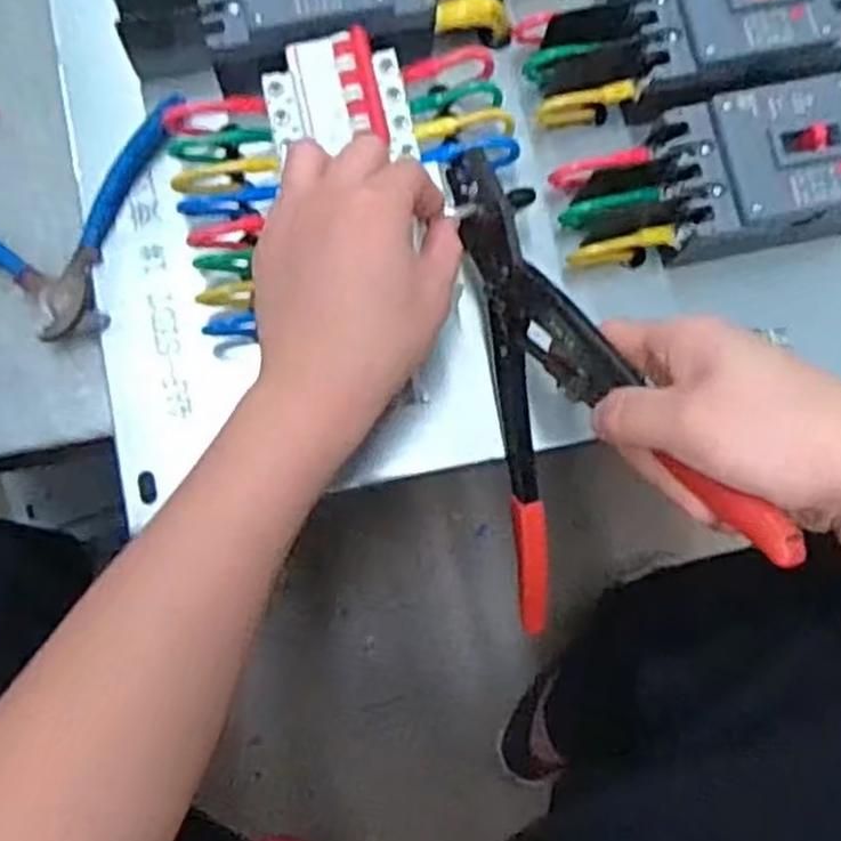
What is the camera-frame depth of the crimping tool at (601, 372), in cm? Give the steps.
Edge pixels: (456, 157), (797, 565)
Real span across the view ~ 26.8 cm
Span in the image = sqrt((797 - 456)**2 + (565 - 157)**2) = 532 px
Focal length ~ 890 px
Depth = focal length * real span / span in the image = 890 * 26.8 / 532 = 44.8 cm
